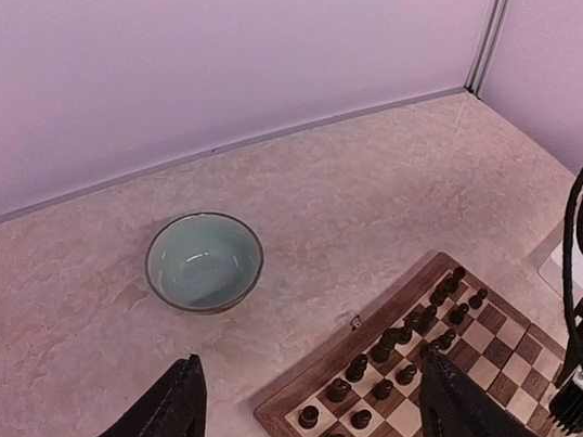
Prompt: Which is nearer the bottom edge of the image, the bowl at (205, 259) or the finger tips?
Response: The finger tips.

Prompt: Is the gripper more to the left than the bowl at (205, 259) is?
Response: No.

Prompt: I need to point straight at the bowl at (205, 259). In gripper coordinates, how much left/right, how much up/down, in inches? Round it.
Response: 4 inches left, then 6 inches down.

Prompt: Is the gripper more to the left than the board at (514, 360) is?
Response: Yes.

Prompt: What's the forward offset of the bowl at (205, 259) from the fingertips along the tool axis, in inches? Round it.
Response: 10 inches.

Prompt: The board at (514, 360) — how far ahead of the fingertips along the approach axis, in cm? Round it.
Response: 16 centimeters.

